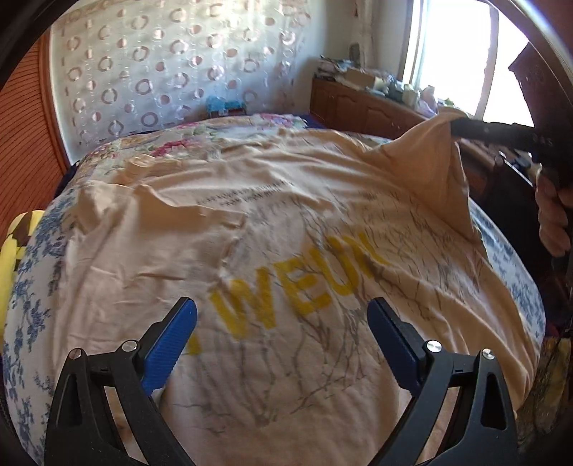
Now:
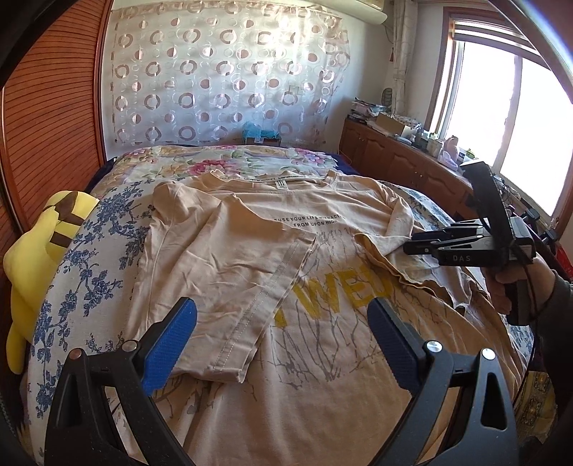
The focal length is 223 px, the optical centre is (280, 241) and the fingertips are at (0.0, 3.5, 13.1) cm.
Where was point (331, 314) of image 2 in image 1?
[261, 331]
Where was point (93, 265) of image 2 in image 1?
[31, 295]
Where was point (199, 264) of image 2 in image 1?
[105, 280]
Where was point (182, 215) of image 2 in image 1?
[96, 220]
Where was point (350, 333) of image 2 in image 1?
[291, 356]
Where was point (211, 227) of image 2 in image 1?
[116, 230]
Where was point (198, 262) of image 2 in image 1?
[104, 278]
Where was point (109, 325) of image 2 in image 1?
[44, 360]
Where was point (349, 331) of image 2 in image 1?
[290, 353]
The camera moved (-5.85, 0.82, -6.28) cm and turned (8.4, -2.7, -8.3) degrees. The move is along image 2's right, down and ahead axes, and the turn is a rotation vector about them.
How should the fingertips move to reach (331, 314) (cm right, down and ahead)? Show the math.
Same point in image 1: (261, 331)
Lens distortion: small
Corrected for the turn = (261, 331) rotated by (-8.4, 2.7, 8.3) degrees = (254, 368)
Parallax in x = 254 − 331 = -77 px
Pixels from centre = 254 − 280 = -26 px
Depth = (focal length × move right − pixels from centre × move ahead) ÷ parallax = (223 × (-5.85) − (-26) × (-6.28)) ÷ (-77) = (-1304.55 − 163.28) ÷ (-77) = -1467.83 ÷ (-77) = 19.1 cm
Right of the camera ≈ 4.5 cm
Down from the camera ≈ 6.6 cm
From the fingertips = (right, down, depth) − fingertips = (4.5, 6.6, 19.1) − (0.0, 3.5, 13.1) = (4.5, 3.1, 6.0) cm
Would the fingertips close on that exact spot? no
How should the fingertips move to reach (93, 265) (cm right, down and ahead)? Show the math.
Same point in image 1: (31, 295)
Lens distortion: too large to triangulate
Depth ≈ 17.5 cm
Right of the camera ≈ -20.2 cm
Down from the camera ≈ 2.6 cm
From the fingertips = (right, down, depth) − fingertips = (-20.2, 2.6, 17.5) − (0.0, 3.5, 13.1) = (-20.2, -0.9, 4.4) cm
Would the fingertips close on that exact spot? no
